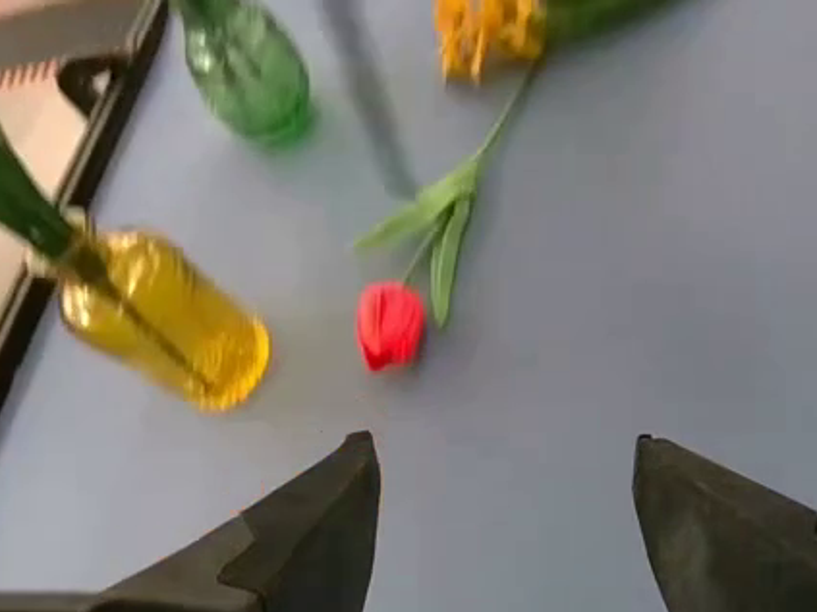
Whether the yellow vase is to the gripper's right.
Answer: no
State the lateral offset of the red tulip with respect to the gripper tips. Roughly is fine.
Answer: 41 mm to the left
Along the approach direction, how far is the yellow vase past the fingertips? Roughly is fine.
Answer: 187 mm
